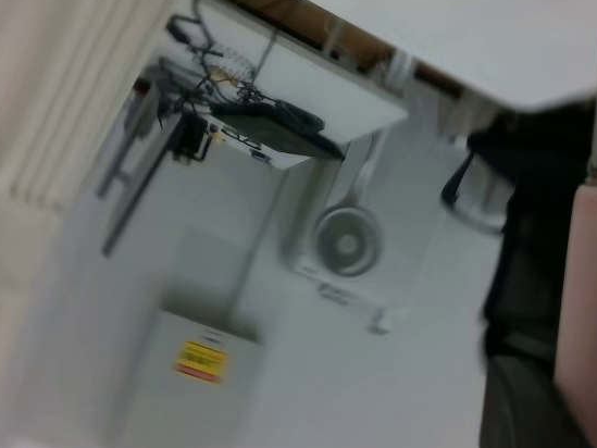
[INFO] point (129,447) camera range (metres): 2.8
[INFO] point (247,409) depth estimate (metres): 2.9
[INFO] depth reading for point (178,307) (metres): 2.8
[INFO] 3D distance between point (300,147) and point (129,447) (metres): 1.8
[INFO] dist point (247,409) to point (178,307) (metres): 0.5
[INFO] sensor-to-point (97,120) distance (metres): 0.7
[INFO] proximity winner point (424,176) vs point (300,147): point (300,147)
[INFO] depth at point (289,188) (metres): 2.9
